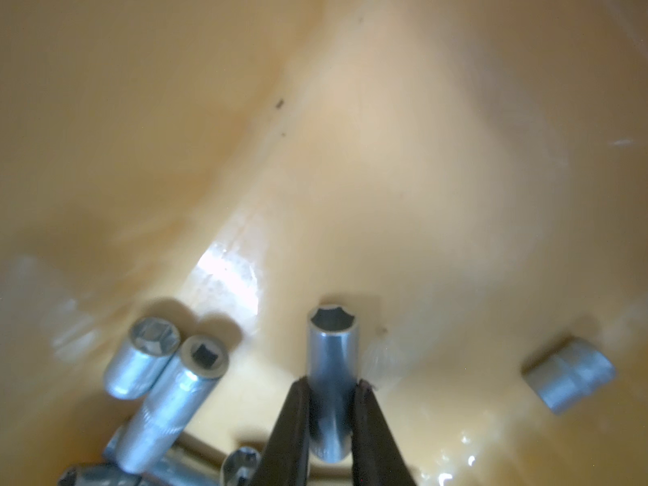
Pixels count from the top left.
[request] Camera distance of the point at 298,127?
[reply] 76 millimeters
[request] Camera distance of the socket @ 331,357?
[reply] 84 millimeters
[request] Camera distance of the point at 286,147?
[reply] 77 millimeters
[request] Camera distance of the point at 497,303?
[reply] 95 millimeters
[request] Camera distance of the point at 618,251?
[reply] 89 millimeters
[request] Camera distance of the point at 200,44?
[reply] 73 millimeters
